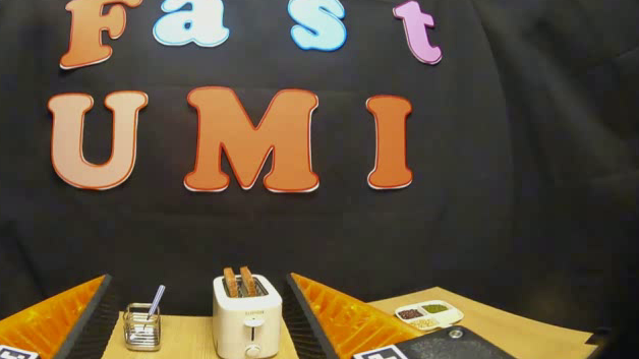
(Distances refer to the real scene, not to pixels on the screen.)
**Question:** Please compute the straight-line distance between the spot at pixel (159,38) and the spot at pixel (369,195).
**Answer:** Around 0.776m.

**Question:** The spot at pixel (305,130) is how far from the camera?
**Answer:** Around 0.857m.

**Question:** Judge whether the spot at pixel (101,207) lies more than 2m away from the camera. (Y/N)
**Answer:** N.

